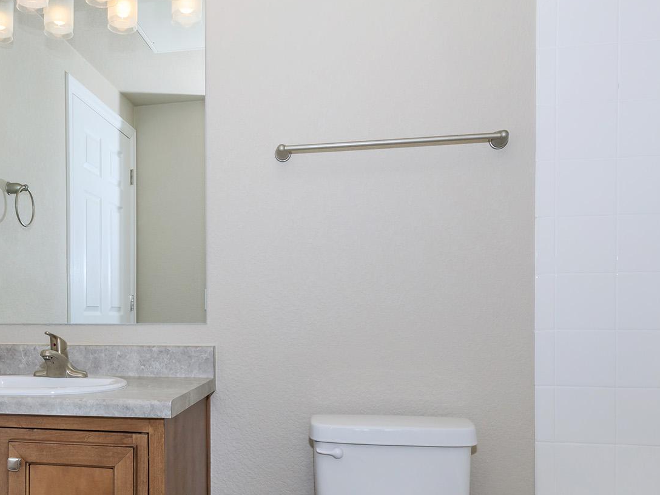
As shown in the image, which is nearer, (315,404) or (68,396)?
(68,396)

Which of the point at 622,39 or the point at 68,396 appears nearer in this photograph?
the point at 68,396

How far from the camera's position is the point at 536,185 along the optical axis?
2134 millimetres

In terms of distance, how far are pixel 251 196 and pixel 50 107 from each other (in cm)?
72

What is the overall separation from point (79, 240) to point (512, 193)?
1.29 m

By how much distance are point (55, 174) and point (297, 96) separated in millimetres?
795

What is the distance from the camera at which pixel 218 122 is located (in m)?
2.16

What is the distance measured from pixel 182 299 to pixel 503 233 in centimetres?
95

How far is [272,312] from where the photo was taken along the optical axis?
82.8 inches

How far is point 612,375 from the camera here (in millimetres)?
2077

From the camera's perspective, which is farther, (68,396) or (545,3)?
(545,3)

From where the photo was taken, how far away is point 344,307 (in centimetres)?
210

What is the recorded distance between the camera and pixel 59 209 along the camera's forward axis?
6.93ft

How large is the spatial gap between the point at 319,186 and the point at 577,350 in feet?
2.80

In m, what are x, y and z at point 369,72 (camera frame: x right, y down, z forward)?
(0.09, -0.50, 2.17)

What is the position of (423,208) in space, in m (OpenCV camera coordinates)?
(0.25, -0.10, 2.13)

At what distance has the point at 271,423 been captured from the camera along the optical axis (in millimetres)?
2068

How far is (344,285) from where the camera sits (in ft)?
6.92

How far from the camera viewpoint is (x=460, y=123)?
2.15 metres

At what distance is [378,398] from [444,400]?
184mm

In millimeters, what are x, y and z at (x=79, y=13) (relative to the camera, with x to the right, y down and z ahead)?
(-808, -752, 2195)
